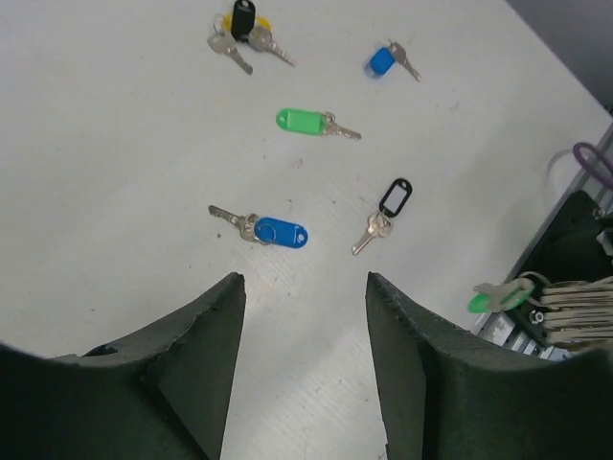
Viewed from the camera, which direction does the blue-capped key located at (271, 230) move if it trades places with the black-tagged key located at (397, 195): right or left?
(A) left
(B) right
B

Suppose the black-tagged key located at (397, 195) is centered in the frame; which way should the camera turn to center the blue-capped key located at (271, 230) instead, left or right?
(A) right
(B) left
B

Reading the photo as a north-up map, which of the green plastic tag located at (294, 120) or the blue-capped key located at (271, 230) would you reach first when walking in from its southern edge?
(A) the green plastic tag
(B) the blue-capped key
B

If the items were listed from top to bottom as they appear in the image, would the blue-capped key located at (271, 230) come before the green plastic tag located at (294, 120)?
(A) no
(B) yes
A

